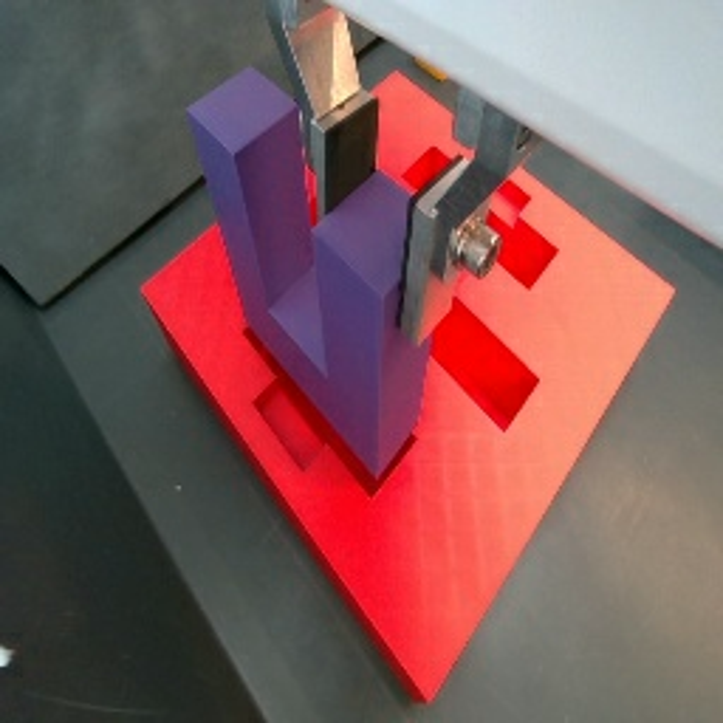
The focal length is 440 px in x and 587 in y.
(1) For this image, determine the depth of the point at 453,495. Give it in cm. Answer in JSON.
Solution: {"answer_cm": 21.7}
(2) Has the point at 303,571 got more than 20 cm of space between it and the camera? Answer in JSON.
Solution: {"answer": true}
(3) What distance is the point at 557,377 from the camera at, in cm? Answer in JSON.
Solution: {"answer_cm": 24.1}
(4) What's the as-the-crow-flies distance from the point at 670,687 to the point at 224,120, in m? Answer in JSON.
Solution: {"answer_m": 0.297}
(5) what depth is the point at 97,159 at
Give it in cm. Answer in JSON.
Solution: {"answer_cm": 33.1}
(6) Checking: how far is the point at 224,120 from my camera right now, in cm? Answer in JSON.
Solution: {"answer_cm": 16.5}
